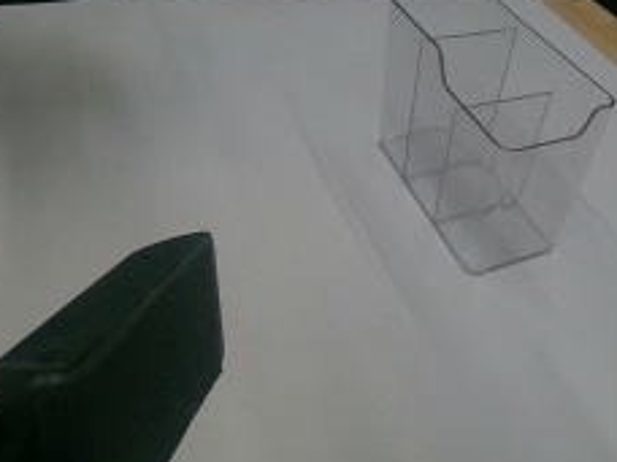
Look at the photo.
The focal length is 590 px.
What is the distance between the camera and the point at <539, 317>, in millimeters? 290
Distance of the point at <255, 457> from the lens, in millimeters? 242
How far from the point at <182, 403> is the point at <539, 317>, in millimeters? 248
Let me know whether the point at <236, 349> is farther from the camera than 600 mm. Reply YES or NO. NO.
Could you estimate how far the point at <74, 360> is from the camera, in millimeters? 63
Is it the point at <437, 160> or the point at <182, 403> that's farther from the camera? point at <437, 160>
